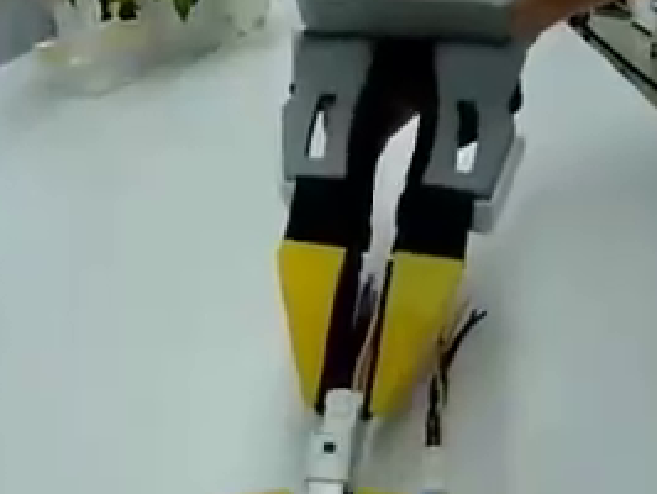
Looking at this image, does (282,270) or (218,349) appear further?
(218,349)

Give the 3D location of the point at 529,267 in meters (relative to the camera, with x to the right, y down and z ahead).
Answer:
(0.101, 0.011, 0.248)

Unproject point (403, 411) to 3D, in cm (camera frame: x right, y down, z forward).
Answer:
(2.8, 6.2, 18.7)

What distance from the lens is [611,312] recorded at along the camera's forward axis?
21.6cm

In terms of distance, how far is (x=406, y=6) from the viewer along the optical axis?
156mm

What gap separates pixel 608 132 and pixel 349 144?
314 mm

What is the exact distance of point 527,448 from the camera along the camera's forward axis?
0.167m

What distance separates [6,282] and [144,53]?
0.451 metres

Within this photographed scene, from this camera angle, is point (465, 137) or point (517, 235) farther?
point (517, 235)

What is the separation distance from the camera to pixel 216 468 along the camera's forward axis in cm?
17.3

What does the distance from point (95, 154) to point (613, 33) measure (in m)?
4.785

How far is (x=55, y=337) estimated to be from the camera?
0.235 m

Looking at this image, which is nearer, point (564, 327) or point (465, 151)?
point (465, 151)

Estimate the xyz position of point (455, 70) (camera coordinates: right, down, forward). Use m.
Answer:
(0.044, -0.061, 0.169)

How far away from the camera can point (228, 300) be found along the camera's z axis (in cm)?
25.0

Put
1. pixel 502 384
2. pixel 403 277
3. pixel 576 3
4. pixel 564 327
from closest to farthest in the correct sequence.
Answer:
pixel 403 277 → pixel 502 384 → pixel 564 327 → pixel 576 3

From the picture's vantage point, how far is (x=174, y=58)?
658mm

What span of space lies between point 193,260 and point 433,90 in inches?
6.45

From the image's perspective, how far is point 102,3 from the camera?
2.062 ft

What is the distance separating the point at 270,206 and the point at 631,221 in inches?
8.68

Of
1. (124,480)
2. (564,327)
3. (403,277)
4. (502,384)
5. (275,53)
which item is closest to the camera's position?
(403,277)

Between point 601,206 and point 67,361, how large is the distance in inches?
12.14

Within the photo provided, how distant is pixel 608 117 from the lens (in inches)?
15.85
